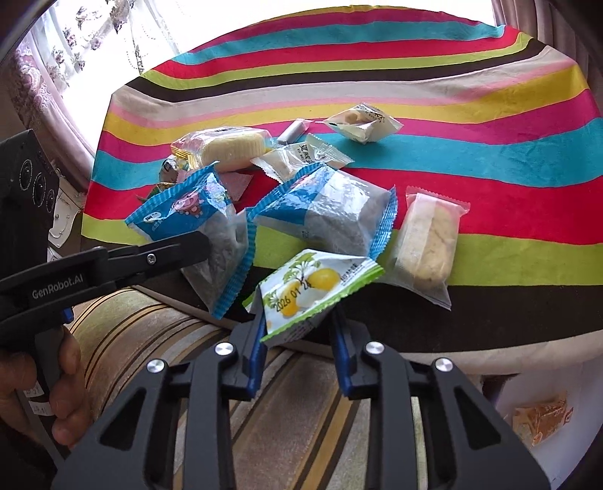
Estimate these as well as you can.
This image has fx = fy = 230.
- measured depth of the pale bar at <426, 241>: 13.2 centimetres
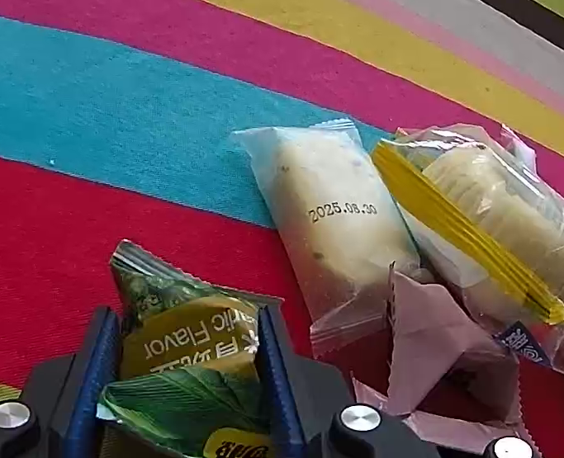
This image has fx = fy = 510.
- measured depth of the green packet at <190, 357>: 10.5 centimetres
